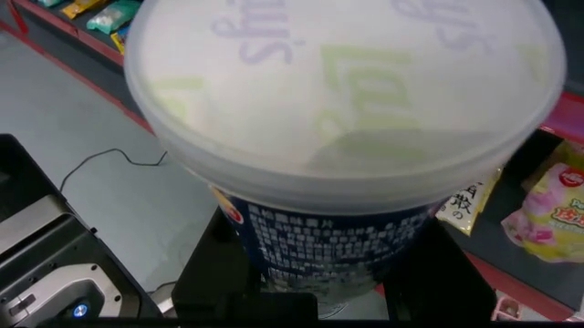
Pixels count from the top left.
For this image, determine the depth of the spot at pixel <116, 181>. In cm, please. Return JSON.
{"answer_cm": 141.0}
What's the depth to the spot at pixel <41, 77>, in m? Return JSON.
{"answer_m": 1.794}
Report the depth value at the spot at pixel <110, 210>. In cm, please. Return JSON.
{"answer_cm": 133.9}
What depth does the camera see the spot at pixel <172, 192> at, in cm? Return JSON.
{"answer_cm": 134.5}
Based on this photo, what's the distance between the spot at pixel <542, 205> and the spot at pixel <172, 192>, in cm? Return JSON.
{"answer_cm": 127.2}
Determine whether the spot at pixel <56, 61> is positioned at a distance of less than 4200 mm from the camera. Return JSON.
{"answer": true}
